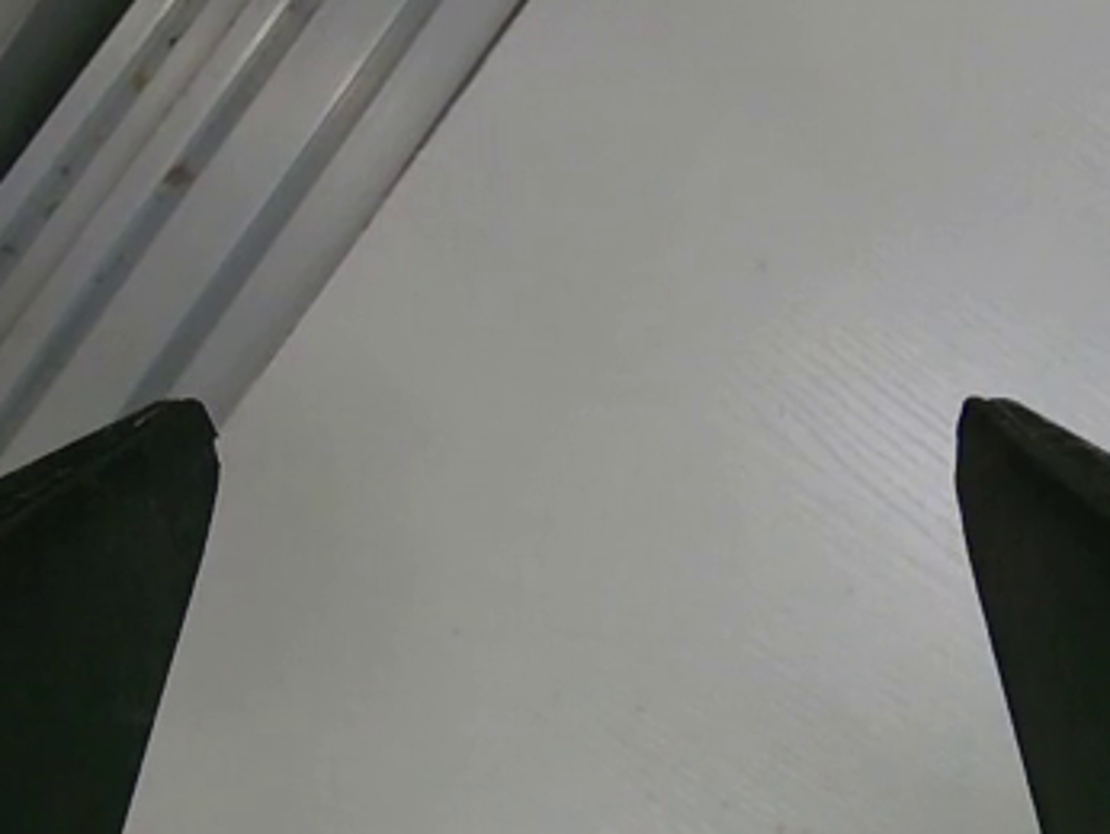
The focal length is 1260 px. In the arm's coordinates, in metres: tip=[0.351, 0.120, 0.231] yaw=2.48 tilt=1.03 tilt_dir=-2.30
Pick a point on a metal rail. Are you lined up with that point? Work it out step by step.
Metal rail: at (264, 110)
Going straight down, the gripper lands at: (521, 447)
Gap right in the image ≈ -0.079 m
Gap up in the image ≈ 0.103 m
Image right, in the arm's axes = (cos(yaw), sin(yaw)) = (cos(2.48), sin(2.48)) = (-0.789, 0.614)
Image up, in the arm's axes = (-sin(yaw), cos(yaw)) = (-0.614, -0.789)
Move = gap right × image right + gap up × image up = -0.079 × (-0.789, 0.614) + 0.103 × (-0.614, -0.789) = (-0.001, -0.130) m
Target = tip + move = (0.351, 0.120) + (-0.001, -0.130) = (0.350, -0.010) m
Distance to move = √((-0.001)² + (-0.130)²) = 0.130 m
Lined up (within 0.02 m)? 0.130 ≥ 0.02, so no
